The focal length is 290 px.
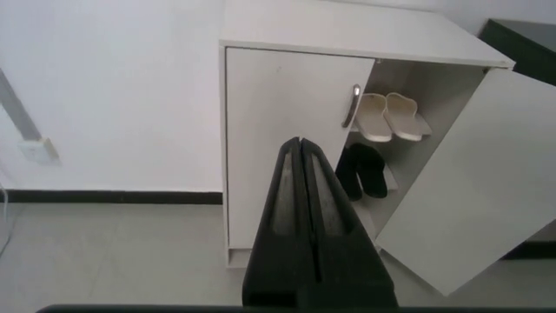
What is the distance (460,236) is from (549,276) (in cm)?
69.9

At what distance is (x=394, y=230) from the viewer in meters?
0.82

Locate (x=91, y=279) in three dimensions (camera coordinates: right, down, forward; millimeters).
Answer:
(-554, 361, 851)

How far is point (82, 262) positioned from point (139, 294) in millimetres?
221

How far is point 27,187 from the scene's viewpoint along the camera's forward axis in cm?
95.3

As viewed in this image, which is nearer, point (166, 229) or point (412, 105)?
point (412, 105)

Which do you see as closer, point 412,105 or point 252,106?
point 252,106

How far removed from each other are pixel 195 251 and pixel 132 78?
56.8cm

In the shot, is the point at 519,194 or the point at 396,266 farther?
the point at 396,266

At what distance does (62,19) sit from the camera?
2.041ft

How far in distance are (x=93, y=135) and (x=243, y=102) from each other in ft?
1.98

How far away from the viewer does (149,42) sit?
0.67 metres

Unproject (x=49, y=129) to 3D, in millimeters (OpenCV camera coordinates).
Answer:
(-648, -86, 808)

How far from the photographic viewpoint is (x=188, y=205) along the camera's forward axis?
105.3 cm

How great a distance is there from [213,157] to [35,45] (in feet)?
1.69

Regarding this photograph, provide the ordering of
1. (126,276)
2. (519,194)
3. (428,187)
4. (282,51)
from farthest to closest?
(126,276)
(428,187)
(519,194)
(282,51)

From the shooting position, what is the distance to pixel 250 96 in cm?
46.1

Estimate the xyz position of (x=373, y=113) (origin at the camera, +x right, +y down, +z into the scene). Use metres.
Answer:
(0.223, -0.106, 0.648)

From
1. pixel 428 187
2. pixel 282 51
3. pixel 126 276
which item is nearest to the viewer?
pixel 282 51

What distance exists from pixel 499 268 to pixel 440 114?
0.78 metres

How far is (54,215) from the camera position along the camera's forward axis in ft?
3.19

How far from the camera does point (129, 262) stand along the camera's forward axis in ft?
2.94

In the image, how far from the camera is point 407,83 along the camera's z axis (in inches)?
30.73
